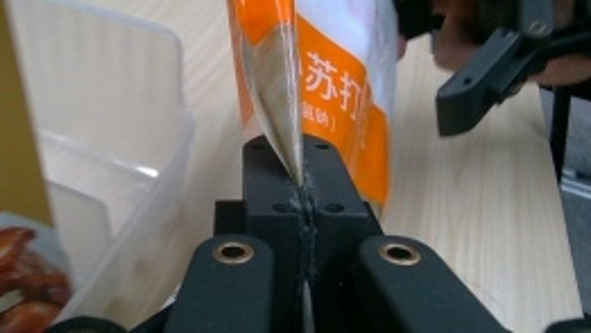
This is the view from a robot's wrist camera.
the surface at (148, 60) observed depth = 25 centimetres
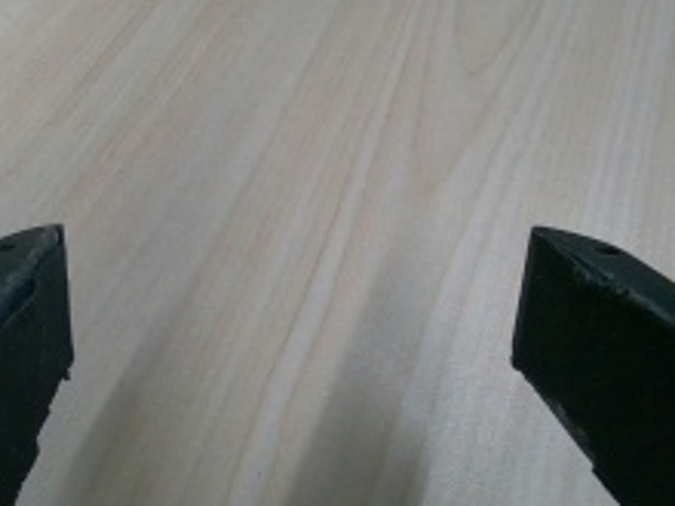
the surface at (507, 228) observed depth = 15 centimetres
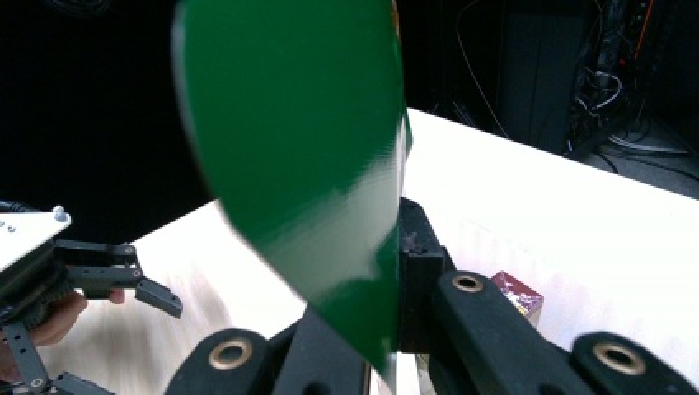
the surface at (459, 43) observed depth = 133 centimetres
